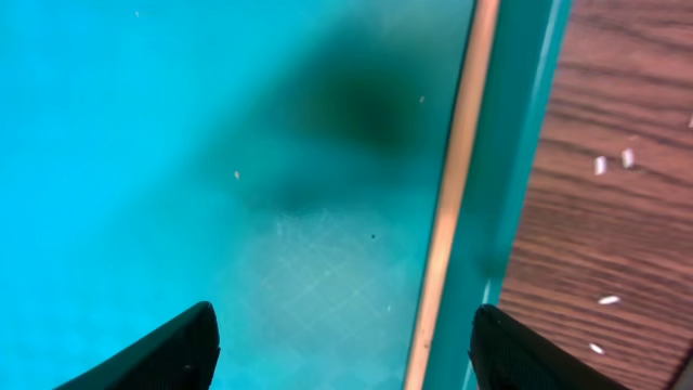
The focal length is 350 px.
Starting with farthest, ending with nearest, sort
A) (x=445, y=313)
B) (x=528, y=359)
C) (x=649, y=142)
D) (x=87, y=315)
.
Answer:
(x=87, y=315) → (x=445, y=313) → (x=649, y=142) → (x=528, y=359)

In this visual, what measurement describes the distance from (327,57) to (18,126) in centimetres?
12.3

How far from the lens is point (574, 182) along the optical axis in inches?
4.48

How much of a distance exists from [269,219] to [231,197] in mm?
16

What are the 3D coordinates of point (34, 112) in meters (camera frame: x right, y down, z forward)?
(-0.117, -0.031, 0.131)

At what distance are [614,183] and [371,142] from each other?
0.079 meters

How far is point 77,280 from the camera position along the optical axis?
0.496 feet

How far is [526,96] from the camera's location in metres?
0.105

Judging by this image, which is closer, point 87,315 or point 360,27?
point 360,27

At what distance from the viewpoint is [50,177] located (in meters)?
0.138

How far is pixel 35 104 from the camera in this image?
13.0 cm

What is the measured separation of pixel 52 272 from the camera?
152mm

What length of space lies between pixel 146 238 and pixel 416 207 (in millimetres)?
107

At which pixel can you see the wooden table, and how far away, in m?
(612, 238), 0.117 m

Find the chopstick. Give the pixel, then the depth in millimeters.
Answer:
[442, 233], 122 millimeters

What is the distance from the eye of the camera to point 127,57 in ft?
0.396

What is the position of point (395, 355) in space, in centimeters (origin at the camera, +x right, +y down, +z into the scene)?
(2.1, 6.5, 14.1)

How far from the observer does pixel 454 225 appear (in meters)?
0.121

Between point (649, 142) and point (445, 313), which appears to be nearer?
point (649, 142)
